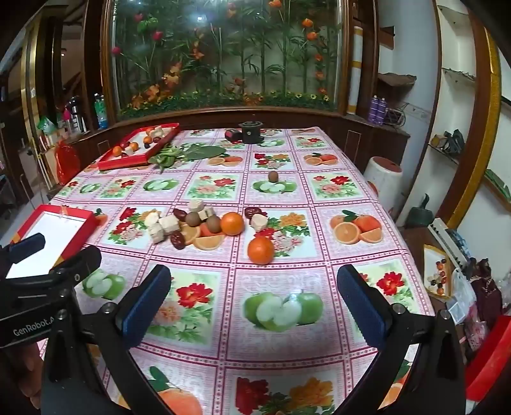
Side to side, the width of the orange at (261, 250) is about 30 mm.
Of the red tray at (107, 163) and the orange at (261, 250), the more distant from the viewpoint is the red tray.
